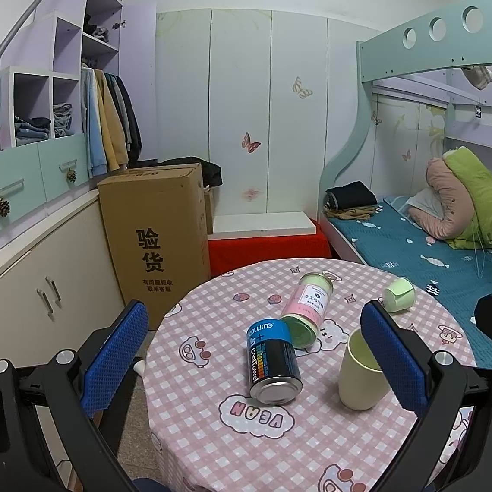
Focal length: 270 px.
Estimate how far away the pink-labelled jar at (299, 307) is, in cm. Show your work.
Physical span: about 6.2 cm
Endpoints: (286, 303), (324, 316)
Span in pixels = sqrt((324 - 286)^2 + (316 - 303)^2) = 40 px
Distance from the camera = focal length * physical span / span in pixels = 270 * 6.2 / 40 = 41.9 cm
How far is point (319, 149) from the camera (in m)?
1.762
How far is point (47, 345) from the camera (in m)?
0.602
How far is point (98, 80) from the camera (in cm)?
104.1
